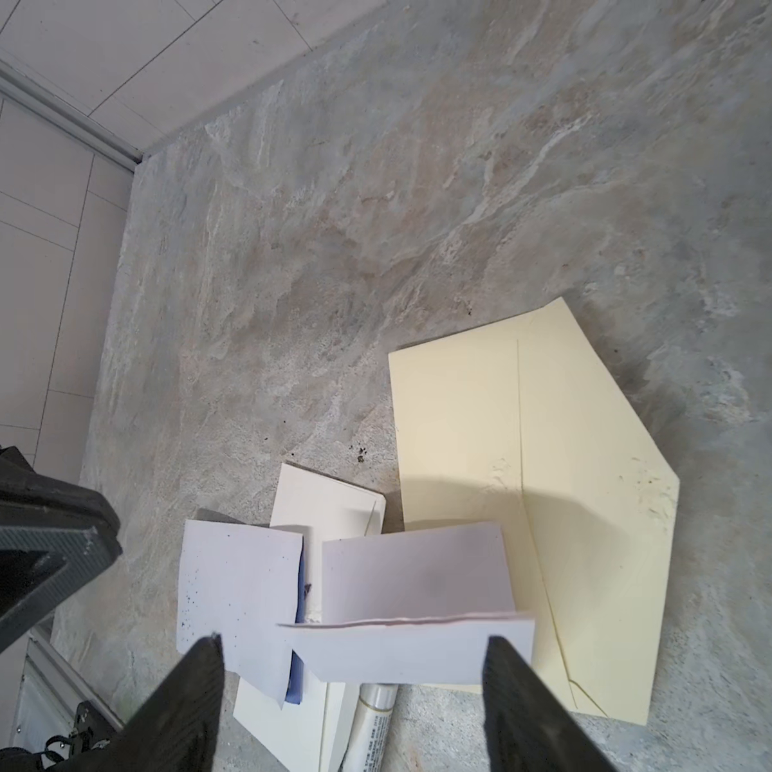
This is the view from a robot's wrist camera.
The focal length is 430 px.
Should the gripper head right in the camera's view if it wants to get sideways closer to the yellow envelope? Return JSON. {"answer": "yes"}
To move the paper at 237,561 off the picture by the shortest route, should it be slid right or left? Return JSON. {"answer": "left"}
To lose sight of the paper at 237,561 as quickly as possible by panning, which way should the camera go, right or left? Return JSON. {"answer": "right"}
If the yellow envelope were slid sideways to the farther side edge of the photo, which edge would it reach, left or right? Return JSON. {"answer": "left"}
